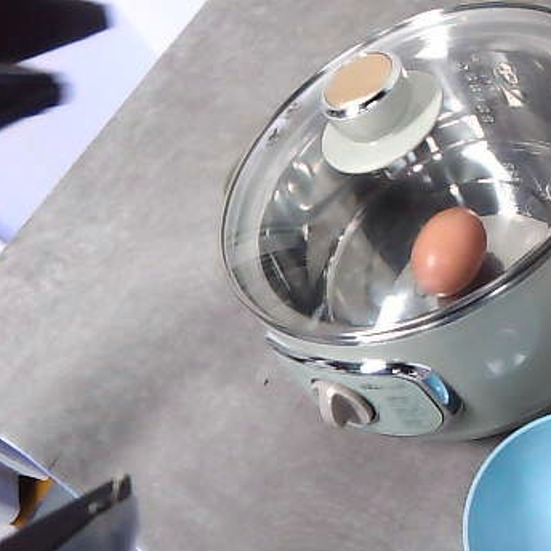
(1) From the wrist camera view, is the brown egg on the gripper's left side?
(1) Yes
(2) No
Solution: (2)
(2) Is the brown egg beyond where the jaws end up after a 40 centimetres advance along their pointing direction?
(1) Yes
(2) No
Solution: (2)
